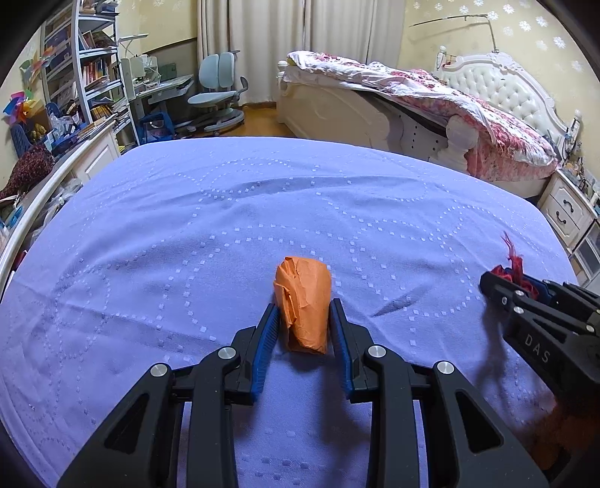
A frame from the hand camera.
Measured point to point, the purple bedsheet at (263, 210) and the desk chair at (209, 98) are 202 cm apart.
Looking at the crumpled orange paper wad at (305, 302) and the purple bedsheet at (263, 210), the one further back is the purple bedsheet.
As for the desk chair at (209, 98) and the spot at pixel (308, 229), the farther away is the desk chair at (209, 98).
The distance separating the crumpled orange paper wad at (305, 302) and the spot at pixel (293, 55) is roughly 188 cm.
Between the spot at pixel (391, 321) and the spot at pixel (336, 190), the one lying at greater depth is the spot at pixel (336, 190).
